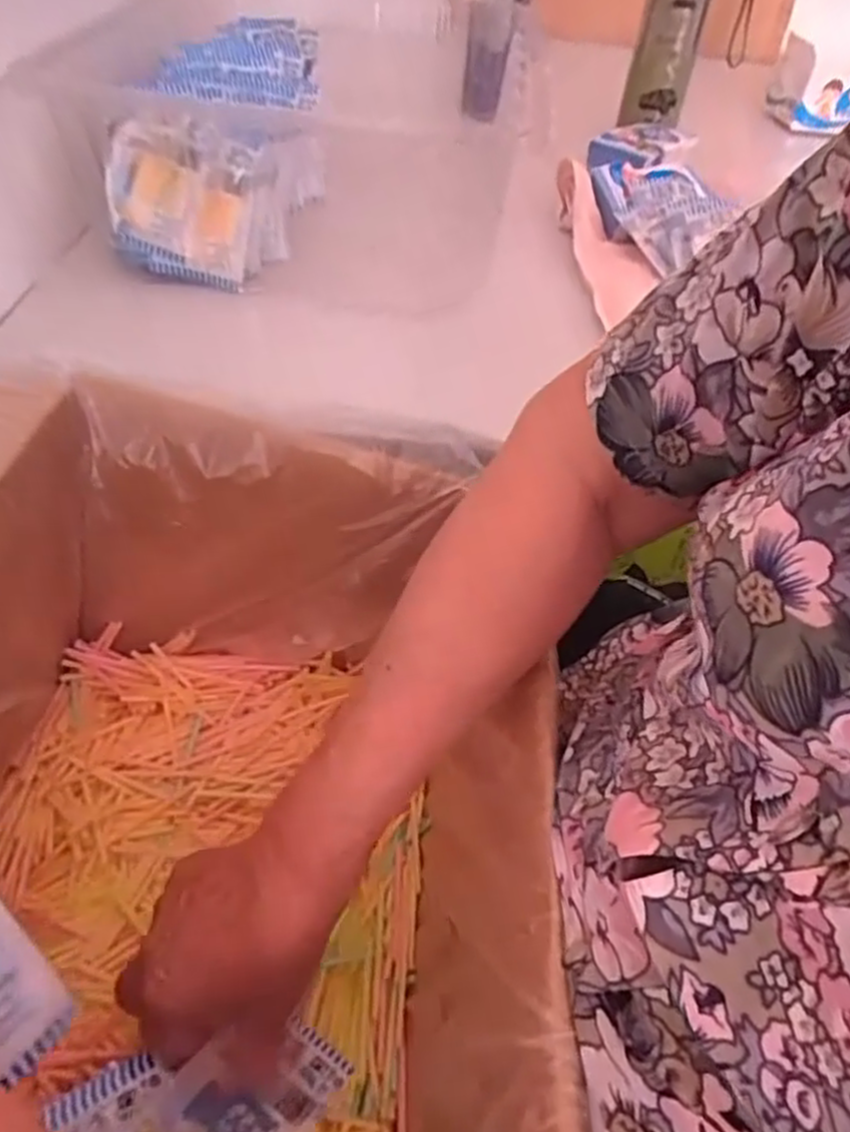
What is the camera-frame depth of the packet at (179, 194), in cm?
54.4
